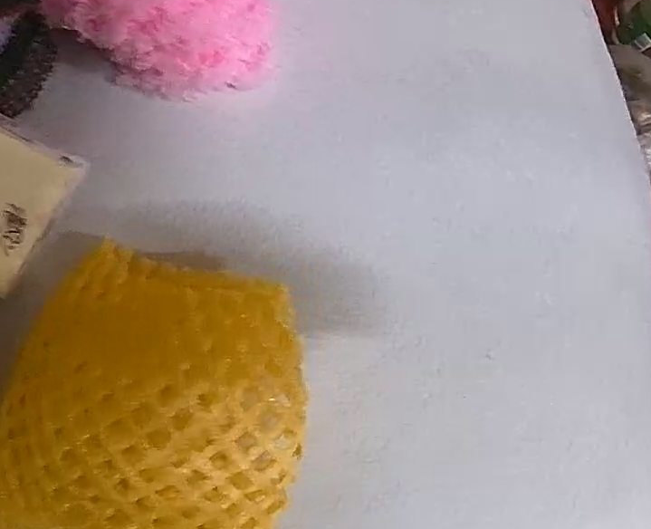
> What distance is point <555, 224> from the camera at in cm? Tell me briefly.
The camera is 19.3 cm from point <555, 224>.
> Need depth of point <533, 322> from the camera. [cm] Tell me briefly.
Around 18.6 cm.
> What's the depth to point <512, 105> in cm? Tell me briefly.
Looks like 19.9 cm.
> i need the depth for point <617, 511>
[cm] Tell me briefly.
It's 18.1 cm away.
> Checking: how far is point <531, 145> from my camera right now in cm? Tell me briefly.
Roughly 19.7 cm.
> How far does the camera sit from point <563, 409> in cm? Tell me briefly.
About 18.3 cm from the camera.
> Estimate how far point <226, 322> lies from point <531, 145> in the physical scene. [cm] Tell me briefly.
About 13.5 cm, straight-line.
